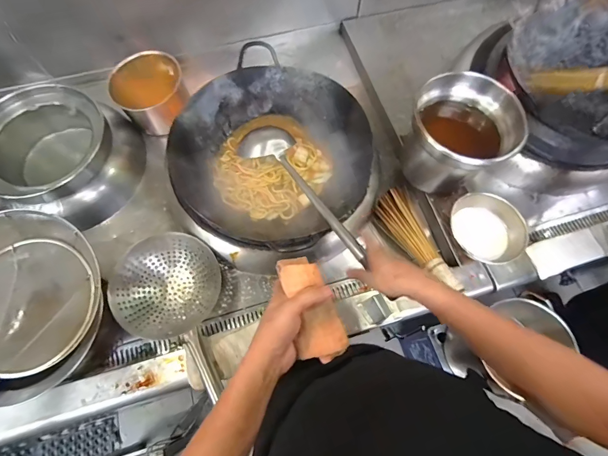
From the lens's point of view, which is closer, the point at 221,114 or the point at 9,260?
the point at 9,260

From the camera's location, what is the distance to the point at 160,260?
2.580ft

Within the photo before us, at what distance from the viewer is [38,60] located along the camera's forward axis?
1.038 meters

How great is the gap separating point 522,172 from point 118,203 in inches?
42.80

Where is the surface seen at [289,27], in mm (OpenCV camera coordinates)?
(-48, -654, 1089)

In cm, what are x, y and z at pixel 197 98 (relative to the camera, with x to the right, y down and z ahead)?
(-23.5, -28.6, 73.8)

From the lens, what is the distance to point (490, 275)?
770mm

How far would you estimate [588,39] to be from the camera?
2.900ft

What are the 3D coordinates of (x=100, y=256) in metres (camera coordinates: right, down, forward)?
(-0.490, 0.069, 0.807)

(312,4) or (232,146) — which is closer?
(232,146)

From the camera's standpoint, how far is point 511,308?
101.7cm

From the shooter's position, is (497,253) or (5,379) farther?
(497,253)

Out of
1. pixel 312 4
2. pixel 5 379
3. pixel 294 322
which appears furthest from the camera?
pixel 312 4

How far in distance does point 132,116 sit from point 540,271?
3.555 feet

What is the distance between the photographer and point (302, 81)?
807 millimetres

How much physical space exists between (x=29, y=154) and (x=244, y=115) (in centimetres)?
57.7

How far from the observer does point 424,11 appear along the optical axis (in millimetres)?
1144

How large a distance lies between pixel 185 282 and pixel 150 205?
253 mm

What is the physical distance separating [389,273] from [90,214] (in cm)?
74.3

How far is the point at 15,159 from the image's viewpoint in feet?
2.767

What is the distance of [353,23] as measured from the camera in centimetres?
105.4

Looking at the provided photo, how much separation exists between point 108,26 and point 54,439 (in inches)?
57.98

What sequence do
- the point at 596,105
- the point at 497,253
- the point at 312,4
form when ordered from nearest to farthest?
the point at 497,253 → the point at 596,105 → the point at 312,4
